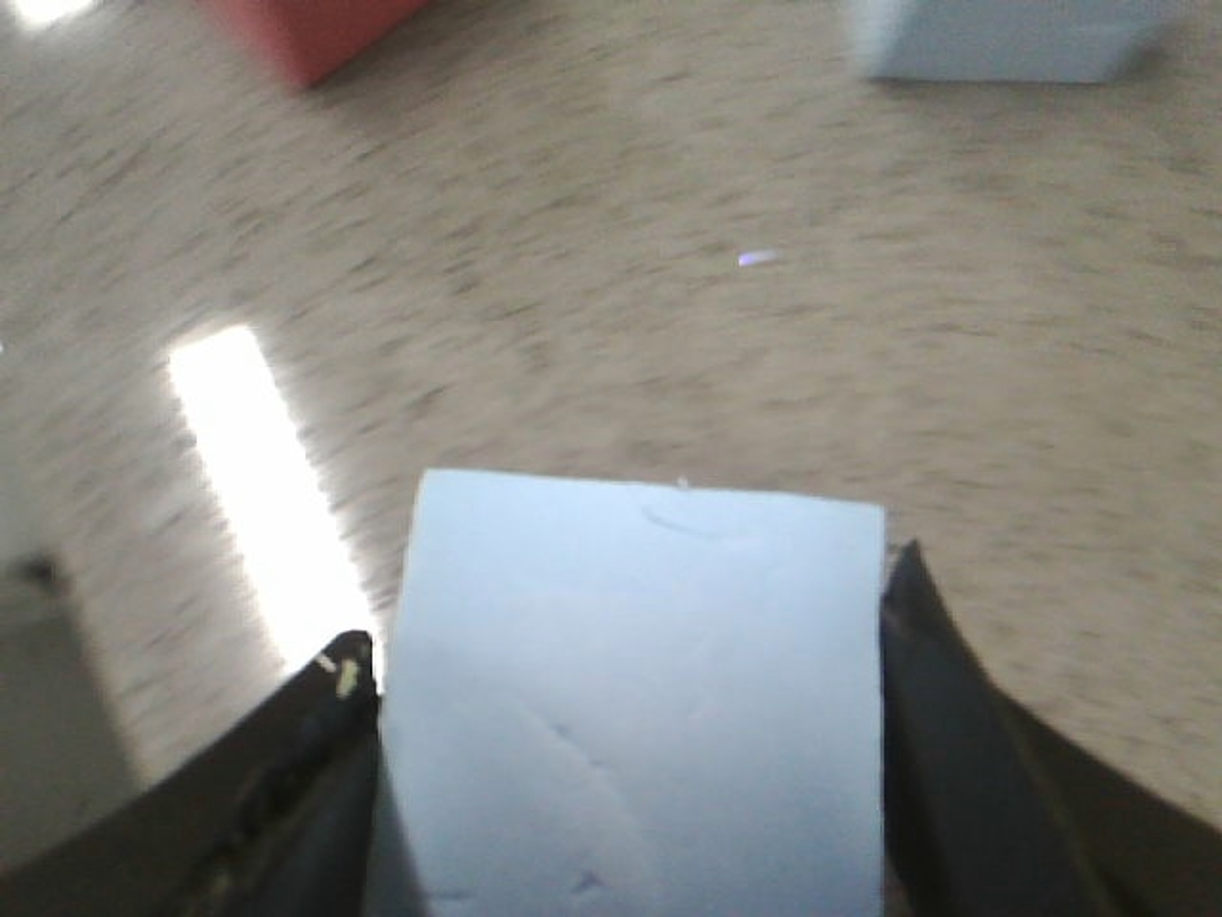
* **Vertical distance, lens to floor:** 0.187m
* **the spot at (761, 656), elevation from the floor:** 0.074m
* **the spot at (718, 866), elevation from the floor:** 0.077m
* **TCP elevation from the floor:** 0.068m
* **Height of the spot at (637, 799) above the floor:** 0.074m
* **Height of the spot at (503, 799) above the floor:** 0.072m
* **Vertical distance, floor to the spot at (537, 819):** 0.073m
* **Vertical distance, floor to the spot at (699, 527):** 0.071m
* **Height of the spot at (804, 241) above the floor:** 0.000m
